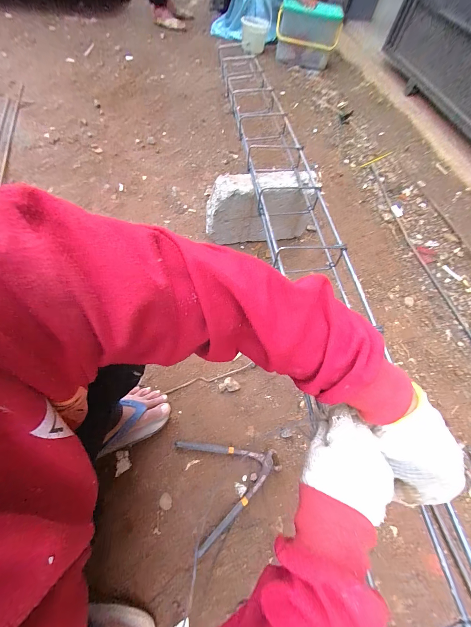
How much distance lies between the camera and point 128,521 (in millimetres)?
487

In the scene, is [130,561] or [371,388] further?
[130,561]

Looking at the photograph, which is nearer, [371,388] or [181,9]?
[371,388]

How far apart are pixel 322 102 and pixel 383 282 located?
103.5cm

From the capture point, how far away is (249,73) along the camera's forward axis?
1.090 m

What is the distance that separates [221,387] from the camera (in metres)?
0.624

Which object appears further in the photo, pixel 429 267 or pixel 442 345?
pixel 429 267

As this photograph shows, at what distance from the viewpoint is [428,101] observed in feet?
4.201

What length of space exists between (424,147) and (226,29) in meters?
1.155

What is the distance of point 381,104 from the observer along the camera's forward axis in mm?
1257

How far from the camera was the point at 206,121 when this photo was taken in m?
1.144

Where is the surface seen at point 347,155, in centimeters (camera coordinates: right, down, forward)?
(46.5, -65.8, 108.0)

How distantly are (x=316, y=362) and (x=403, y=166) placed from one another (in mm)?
1240

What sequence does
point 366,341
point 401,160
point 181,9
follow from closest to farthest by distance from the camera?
point 366,341 → point 401,160 → point 181,9

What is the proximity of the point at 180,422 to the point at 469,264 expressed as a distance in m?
1.035

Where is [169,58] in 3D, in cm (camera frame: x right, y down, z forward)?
(-34.5, -134.5, 136.3)

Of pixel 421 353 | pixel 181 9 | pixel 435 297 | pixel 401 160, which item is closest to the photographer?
pixel 421 353

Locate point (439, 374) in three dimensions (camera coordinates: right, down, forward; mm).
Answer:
(540, 161, 687)

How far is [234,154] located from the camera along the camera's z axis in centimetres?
105.6

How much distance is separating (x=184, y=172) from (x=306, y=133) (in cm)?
55.3

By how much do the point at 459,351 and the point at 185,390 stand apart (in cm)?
74.9

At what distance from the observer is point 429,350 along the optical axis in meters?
0.714

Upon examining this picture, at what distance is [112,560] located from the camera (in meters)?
0.455
